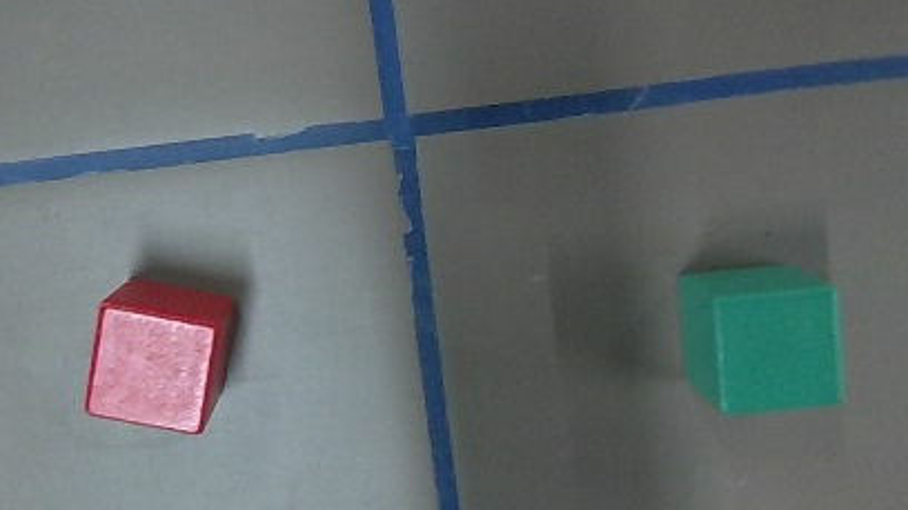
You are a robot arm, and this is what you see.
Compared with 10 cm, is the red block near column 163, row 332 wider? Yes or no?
No.
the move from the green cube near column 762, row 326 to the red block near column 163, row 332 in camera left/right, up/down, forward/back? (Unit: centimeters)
Left: 23.1 cm, down: 0.3 cm, forward: 0.4 cm.
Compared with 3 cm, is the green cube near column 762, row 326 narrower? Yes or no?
No.
